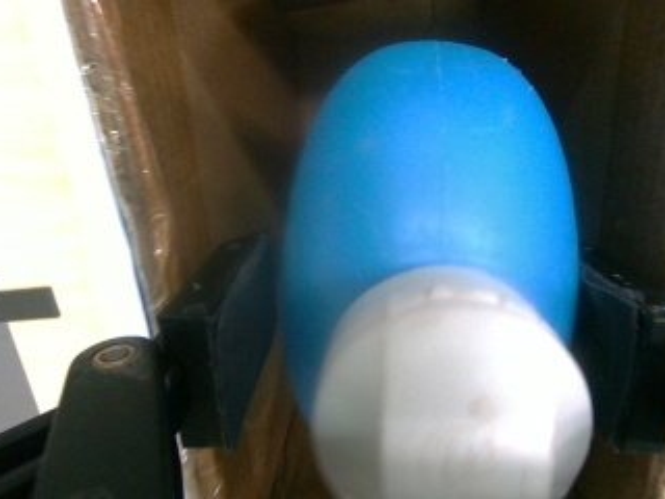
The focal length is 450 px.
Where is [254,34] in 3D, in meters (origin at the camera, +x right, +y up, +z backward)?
(-0.025, 0.069, -0.147)

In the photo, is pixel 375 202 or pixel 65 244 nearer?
pixel 375 202

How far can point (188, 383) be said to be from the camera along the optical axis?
71 millimetres

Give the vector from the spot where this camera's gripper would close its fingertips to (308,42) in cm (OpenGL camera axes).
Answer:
(-2.8, 10.5, -10.0)

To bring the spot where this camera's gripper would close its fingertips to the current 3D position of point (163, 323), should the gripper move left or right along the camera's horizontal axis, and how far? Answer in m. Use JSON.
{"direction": "left", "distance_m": 0.042}

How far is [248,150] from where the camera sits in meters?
0.135

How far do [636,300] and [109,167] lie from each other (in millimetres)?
87

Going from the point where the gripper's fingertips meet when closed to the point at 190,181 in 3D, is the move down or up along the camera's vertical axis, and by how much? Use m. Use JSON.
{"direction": "up", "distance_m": 0.022}

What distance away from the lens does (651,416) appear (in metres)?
0.068

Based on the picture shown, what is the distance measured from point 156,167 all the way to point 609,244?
0.283ft

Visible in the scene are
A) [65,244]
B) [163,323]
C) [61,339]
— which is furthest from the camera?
[61,339]

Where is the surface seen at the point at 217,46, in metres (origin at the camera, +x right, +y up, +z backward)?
(-0.029, 0.051, -0.114)

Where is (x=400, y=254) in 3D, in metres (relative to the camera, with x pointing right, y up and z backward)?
(0.011, -0.001, -0.071)

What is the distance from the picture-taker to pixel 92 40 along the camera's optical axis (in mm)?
71

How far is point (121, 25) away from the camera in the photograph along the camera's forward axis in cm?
7.5

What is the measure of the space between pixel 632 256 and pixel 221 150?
0.302ft

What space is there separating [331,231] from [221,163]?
50 millimetres

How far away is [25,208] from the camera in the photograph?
0.284 m

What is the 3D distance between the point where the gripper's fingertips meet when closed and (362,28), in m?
0.147

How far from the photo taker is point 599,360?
2.93 inches

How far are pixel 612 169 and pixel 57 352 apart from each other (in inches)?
13.55

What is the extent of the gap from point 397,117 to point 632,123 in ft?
0.169

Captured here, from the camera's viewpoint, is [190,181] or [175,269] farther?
[190,181]

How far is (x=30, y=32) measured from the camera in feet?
0.804

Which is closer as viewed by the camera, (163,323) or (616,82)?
(163,323)

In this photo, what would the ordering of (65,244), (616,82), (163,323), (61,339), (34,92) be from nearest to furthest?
(163,323), (616,82), (34,92), (65,244), (61,339)

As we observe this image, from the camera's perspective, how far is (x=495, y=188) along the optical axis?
0.072m
